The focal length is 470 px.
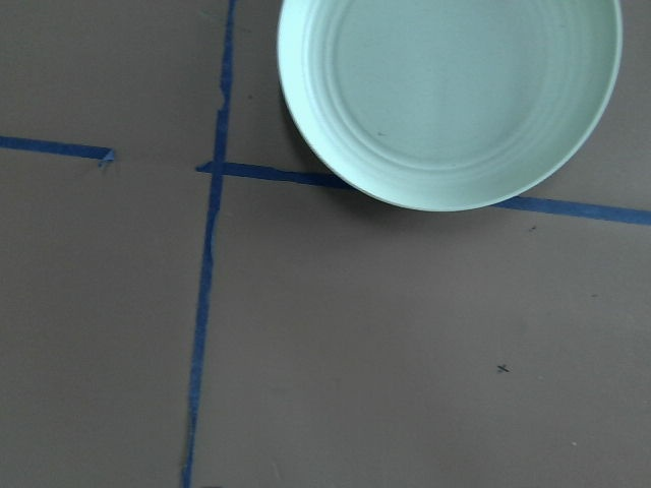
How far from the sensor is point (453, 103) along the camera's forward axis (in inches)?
13.34

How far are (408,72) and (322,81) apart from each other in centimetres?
6.2

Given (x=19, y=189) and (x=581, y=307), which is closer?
(x=581, y=307)

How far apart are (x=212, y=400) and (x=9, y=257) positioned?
0.707 feet

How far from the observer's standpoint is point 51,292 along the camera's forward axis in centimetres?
40.2

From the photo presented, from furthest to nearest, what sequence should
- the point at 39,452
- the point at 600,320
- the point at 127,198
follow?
the point at 39,452 → the point at 127,198 → the point at 600,320

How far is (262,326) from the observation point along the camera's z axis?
37.7 centimetres

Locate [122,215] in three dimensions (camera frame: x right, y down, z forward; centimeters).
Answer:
(-16.8, -2.3, 38.8)

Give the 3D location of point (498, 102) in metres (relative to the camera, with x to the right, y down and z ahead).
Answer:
(0.123, -0.100, 0.335)

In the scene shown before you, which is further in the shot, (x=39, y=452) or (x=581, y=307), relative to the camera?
(x=39, y=452)

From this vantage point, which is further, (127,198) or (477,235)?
(127,198)

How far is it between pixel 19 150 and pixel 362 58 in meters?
0.297

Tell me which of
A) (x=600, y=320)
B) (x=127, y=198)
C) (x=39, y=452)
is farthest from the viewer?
(x=39, y=452)

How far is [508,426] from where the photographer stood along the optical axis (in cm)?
35.4

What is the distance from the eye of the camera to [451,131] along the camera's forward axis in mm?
340

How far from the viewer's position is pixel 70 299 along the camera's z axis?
0.400 m

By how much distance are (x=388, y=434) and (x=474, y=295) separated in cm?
12.8

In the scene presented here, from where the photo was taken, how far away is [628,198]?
0.332m

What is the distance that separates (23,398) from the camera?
413mm

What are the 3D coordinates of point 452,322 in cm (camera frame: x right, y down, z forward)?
(9.5, 6.1, 35.6)

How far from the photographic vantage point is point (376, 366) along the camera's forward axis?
366 mm

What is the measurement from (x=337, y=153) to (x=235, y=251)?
11.5 cm

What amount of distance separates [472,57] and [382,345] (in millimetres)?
222
